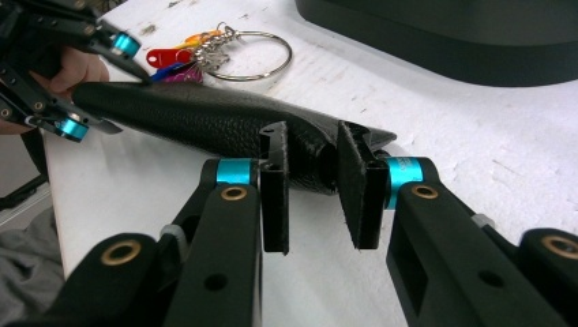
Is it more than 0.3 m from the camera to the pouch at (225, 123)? no
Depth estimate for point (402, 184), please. 0.079 m
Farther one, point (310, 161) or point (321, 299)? point (321, 299)
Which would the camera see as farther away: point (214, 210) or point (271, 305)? point (271, 305)
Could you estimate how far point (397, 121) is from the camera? 0.192 m
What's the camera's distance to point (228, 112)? 0.157 m
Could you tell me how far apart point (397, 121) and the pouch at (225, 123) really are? 0.110 m
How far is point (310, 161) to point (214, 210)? 0.054 m
